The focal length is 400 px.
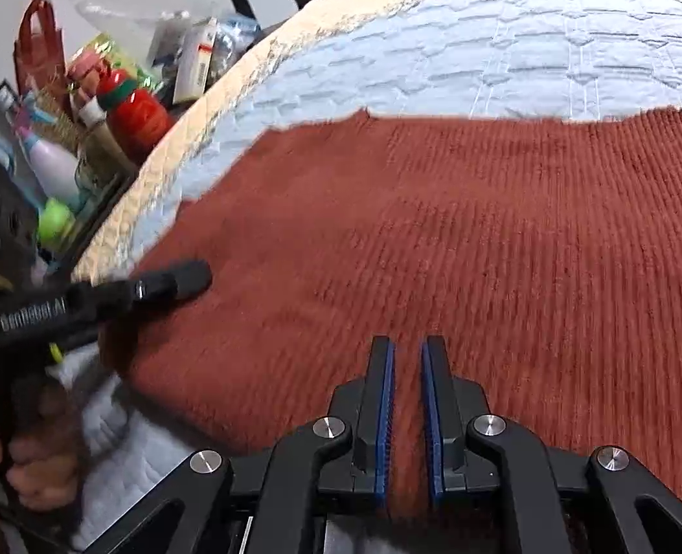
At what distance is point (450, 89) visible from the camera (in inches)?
8.98

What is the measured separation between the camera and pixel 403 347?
121mm

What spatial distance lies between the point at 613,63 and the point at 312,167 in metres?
0.199

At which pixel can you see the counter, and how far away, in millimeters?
(537, 28), 235 millimeters

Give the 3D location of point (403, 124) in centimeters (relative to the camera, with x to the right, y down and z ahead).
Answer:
(3.3, -8.4, 20.6)

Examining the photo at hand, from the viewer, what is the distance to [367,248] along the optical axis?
15.2cm

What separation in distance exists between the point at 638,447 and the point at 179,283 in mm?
182

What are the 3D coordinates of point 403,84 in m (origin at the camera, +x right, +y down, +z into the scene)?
(0.041, -0.136, 0.256)

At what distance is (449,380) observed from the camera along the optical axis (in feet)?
0.308

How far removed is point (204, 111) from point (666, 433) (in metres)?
0.481

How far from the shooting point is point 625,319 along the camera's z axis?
0.093 metres

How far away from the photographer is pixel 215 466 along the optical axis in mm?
69

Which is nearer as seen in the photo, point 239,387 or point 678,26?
point 239,387

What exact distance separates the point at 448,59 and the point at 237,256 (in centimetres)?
20.8

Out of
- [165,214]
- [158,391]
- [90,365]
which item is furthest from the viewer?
[165,214]

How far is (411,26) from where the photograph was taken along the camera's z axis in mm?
324

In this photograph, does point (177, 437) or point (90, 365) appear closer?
point (177, 437)

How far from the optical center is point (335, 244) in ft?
0.529
